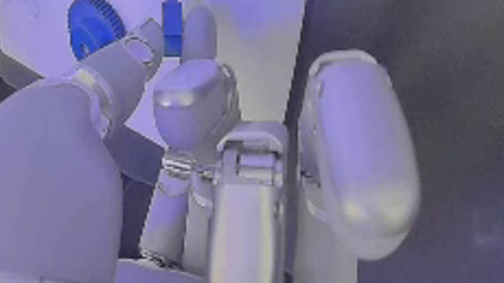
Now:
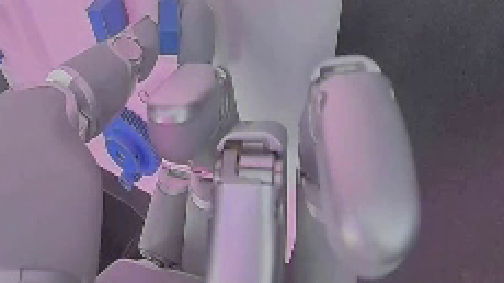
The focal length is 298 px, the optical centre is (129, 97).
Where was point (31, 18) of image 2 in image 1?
out of view
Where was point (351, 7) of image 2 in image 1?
out of view
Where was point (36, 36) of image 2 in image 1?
out of view
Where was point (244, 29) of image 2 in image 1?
out of view
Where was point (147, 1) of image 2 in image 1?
out of view
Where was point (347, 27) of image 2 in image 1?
out of view
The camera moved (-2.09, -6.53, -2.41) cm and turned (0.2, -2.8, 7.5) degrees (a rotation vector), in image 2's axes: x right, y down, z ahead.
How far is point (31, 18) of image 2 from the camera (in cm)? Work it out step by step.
In image 1: out of view, so can't triangulate
Estimated depth ~ 24.9 cm
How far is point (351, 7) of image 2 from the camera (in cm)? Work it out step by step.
In image 1: out of view, so can't triangulate
Estimated depth ~ 9.7 cm
